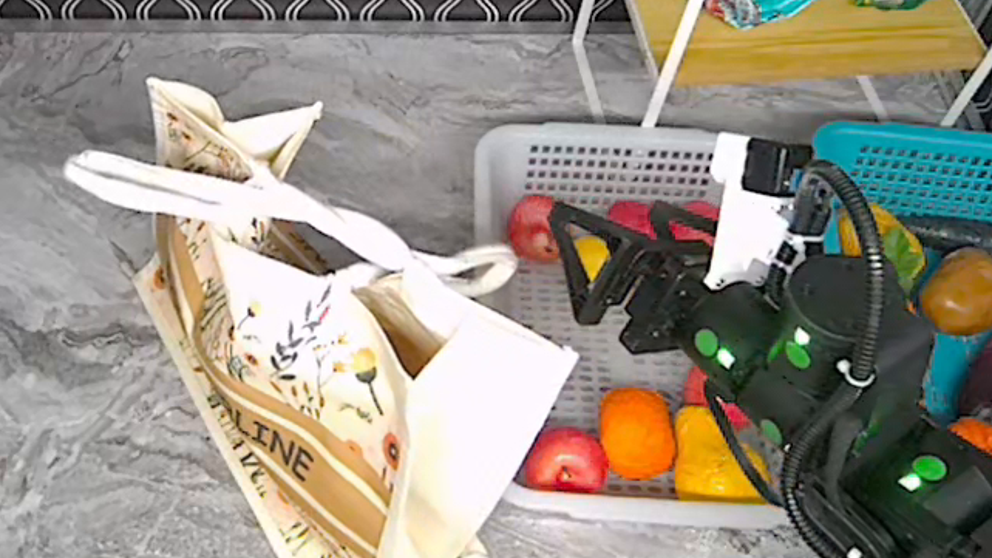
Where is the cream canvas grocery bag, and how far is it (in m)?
(366, 439), 0.746 m
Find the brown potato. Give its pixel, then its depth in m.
(964, 292), 0.966 m
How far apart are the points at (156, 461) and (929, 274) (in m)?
0.679
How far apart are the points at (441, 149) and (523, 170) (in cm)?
13.1
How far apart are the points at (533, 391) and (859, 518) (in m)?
0.193
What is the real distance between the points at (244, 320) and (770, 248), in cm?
31.8
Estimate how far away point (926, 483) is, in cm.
57.5
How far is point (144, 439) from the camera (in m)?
0.940
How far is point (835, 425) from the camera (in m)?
0.579
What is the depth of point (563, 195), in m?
1.043
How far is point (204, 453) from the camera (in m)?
0.932
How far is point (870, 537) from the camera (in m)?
0.570
